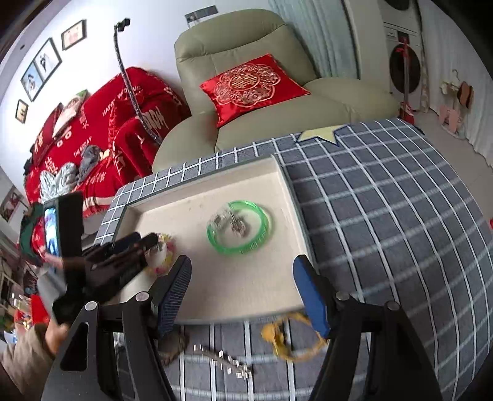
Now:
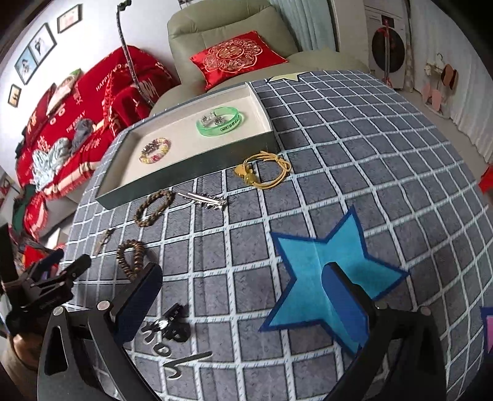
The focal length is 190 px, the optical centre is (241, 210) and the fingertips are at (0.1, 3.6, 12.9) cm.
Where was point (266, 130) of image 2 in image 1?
[302, 254]
